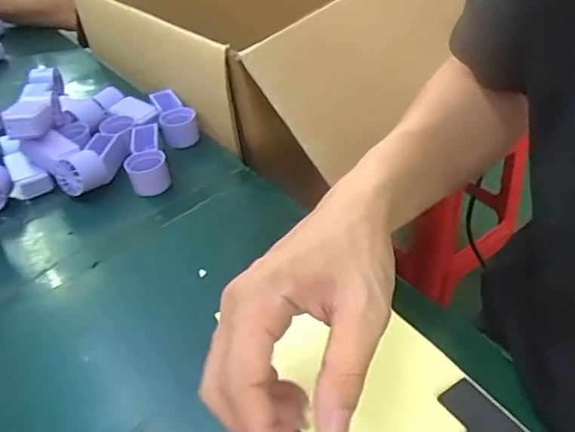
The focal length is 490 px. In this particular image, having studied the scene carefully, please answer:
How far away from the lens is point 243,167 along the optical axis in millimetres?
521

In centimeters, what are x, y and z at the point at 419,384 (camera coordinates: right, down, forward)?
(8.4, 10.7, 31.0)

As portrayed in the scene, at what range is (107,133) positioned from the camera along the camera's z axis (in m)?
0.555

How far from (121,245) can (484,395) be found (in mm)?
326

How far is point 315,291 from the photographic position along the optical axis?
0.766 feet

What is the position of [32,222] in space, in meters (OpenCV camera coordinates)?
(-0.257, 0.006, 0.489)

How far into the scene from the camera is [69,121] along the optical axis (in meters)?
0.581

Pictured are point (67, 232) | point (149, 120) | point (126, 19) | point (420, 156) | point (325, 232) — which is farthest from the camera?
point (126, 19)

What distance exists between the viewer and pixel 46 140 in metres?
0.513

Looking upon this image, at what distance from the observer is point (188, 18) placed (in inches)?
44.62

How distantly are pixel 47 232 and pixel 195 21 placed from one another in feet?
2.726

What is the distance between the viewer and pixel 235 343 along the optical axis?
0.723ft

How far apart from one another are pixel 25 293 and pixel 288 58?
331mm

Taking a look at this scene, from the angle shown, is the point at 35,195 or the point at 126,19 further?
the point at 126,19

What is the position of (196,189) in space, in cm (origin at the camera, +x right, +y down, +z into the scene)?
(-9.3, -2.7, 49.9)

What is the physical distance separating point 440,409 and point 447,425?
0.010 m

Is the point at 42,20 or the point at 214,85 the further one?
the point at 42,20

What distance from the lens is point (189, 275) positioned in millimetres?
420

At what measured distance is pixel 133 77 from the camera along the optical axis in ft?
2.457

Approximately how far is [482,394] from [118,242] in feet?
1.087

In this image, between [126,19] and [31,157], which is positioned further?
[126,19]

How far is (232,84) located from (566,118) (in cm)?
33.2

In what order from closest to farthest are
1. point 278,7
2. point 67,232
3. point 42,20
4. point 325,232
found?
point 325,232
point 67,232
point 42,20
point 278,7
